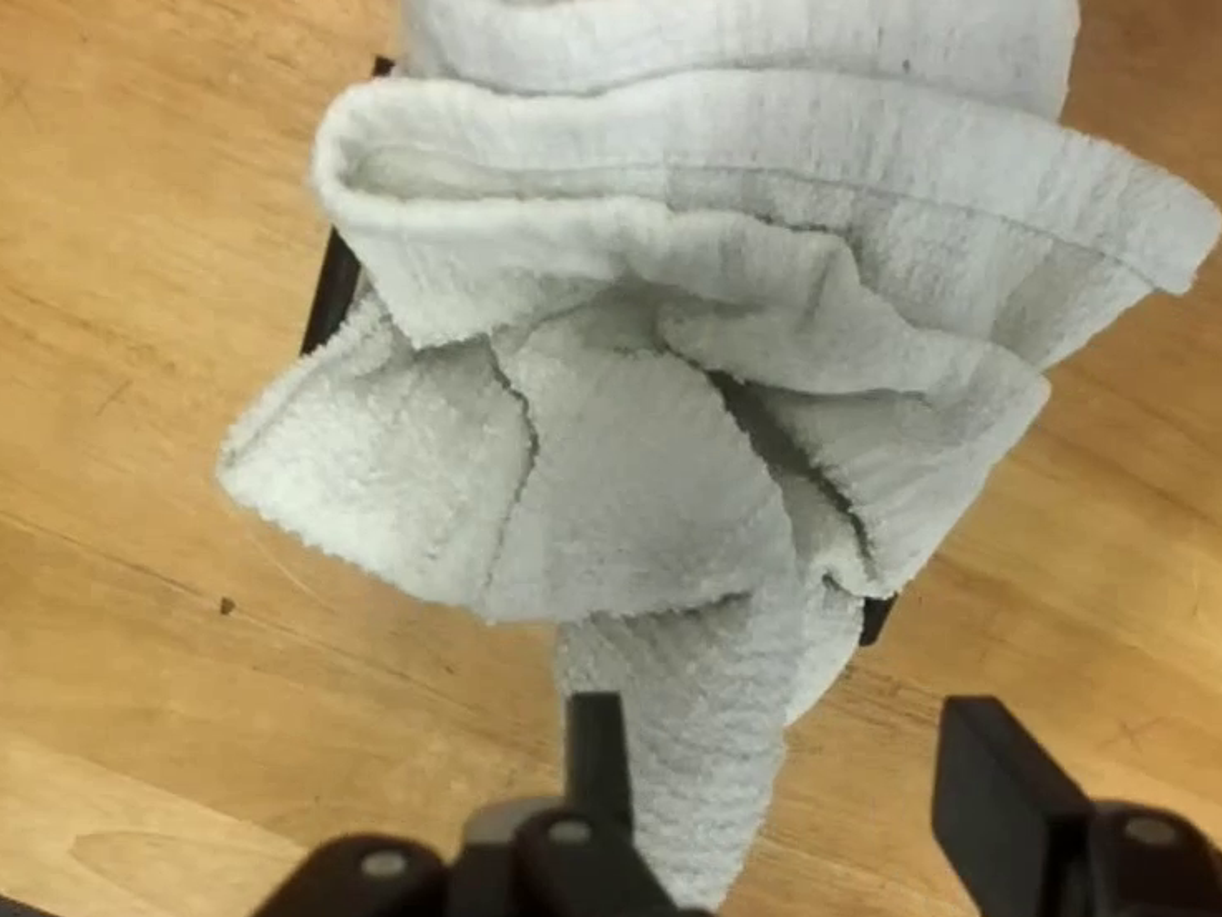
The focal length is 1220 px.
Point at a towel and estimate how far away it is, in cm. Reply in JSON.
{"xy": [645, 363], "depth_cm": 24.3}
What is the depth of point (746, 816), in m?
0.218
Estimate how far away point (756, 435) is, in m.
0.254
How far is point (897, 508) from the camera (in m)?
0.234
